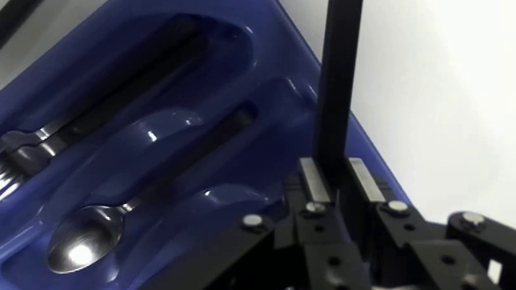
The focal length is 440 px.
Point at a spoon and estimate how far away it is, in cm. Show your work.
Location: (92, 237)
Edge pixels: (48, 264), (253, 114)
Apparent size = √((253 − 48)² + (264 − 114)²) = 254 px
Physical size ≈ 17.8 cm
Depth = focal length × physical size ÷ apparent size = 440 × 17.8 ÷ 254 = 30.8 cm
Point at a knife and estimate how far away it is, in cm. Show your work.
Location: (344, 37)
Edge pixels: (323, 44), (357, 48)
Apparent size = √((357 − 323)² + (48 − 44)²) = 34 px
Physical size ≈ 1.2 cm
Depth = focal length × physical size ÷ apparent size = 440 × 1.2 ÷ 34 = 15.5 cm
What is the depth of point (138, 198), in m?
0.31
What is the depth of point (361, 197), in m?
0.14
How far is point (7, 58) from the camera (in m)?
0.27
